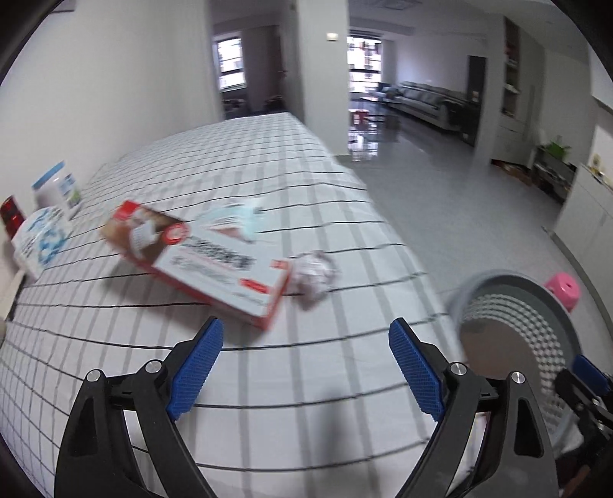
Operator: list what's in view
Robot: Red-and-white box, crumpled white ball, light blue and white packet, white container, checked tablecloth, round basket, pink object, sofa and black gripper fingers with blue pads.
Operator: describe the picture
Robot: A gripper's fingers reach over a table with a white checked cloth holding a red-and-white box and a crumpled white ball, with a round basket to the right and a living area behind.
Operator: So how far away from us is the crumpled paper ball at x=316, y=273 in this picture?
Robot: 7.5 inches
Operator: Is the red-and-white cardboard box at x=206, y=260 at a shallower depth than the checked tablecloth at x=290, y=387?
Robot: no
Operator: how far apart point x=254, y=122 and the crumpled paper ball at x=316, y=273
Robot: 31.3 inches
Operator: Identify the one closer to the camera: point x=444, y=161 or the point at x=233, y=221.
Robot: the point at x=233, y=221
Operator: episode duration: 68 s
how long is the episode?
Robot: 68 s
